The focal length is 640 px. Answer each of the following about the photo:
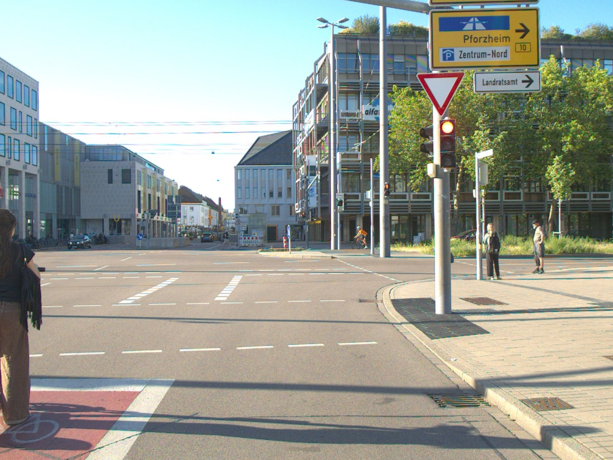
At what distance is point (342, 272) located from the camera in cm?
2121

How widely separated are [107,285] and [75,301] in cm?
409

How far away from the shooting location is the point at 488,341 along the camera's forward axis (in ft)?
27.7

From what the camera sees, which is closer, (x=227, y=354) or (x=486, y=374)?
(x=486, y=374)

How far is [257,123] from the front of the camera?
112 ft

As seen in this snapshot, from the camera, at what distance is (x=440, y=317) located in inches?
427

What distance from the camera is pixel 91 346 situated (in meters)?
8.14

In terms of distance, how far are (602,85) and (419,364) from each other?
5530cm

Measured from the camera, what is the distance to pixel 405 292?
1471 cm

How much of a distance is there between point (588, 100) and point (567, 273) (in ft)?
143

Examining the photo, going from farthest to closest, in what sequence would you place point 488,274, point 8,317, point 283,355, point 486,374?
point 488,274 > point 283,355 > point 486,374 > point 8,317

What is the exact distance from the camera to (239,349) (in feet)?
26.6

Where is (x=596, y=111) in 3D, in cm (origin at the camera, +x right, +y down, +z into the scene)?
(2656, -1037, 5835)

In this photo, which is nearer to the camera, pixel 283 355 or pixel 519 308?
pixel 283 355

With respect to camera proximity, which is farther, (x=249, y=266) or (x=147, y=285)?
(x=249, y=266)

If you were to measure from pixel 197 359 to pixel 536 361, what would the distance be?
12.7 ft

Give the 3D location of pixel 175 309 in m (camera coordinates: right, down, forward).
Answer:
(-2.40, 1.39, 11.70)

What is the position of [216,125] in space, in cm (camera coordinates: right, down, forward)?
(-481, -534, 3418)

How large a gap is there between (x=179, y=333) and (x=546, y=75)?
7410 mm

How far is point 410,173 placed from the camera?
6762 cm

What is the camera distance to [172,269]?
23248 millimetres

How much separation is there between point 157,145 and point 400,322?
25488mm

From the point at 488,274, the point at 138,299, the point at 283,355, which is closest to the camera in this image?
the point at 283,355
